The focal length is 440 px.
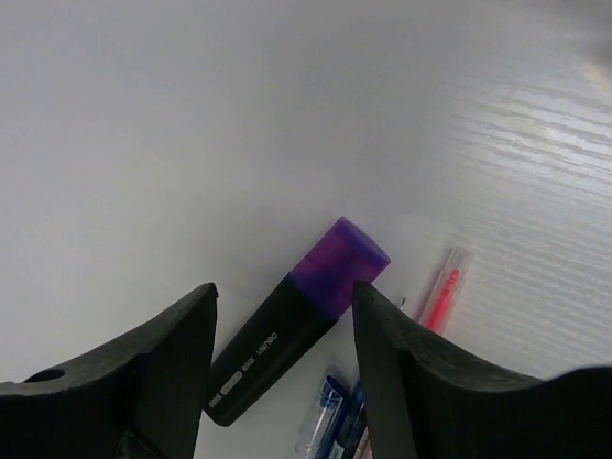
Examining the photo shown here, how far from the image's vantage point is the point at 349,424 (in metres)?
0.176

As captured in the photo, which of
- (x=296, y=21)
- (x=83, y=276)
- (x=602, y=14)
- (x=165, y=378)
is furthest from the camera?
(x=83, y=276)

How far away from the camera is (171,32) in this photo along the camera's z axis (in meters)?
0.200

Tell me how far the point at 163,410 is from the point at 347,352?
0.107m

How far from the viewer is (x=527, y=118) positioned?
161 mm

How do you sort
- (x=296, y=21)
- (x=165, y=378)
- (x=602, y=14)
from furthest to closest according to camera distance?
(x=296, y=21), (x=602, y=14), (x=165, y=378)

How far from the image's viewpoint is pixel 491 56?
0.538 ft

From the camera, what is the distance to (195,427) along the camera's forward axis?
113 mm

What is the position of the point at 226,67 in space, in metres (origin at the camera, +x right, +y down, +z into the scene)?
(-0.035, -0.072, 0.193)

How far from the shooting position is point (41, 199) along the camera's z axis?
0.730 ft

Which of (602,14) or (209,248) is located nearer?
(602,14)

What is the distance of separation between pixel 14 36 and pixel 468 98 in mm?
228

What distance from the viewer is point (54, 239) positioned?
0.724ft

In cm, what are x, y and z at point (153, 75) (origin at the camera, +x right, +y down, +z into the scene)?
(-7.2, -7.2, 20.3)

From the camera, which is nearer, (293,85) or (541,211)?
(541,211)

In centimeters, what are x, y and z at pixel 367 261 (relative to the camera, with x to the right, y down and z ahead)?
(2.3, 1.2, 16.6)

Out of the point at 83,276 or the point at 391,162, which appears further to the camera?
the point at 83,276

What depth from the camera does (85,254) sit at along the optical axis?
0.216 meters

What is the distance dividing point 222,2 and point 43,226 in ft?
0.471

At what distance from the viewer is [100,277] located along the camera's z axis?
0.701 feet

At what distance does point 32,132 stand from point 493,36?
8.74 inches

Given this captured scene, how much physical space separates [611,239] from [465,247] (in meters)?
0.049

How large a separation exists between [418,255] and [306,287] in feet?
0.151
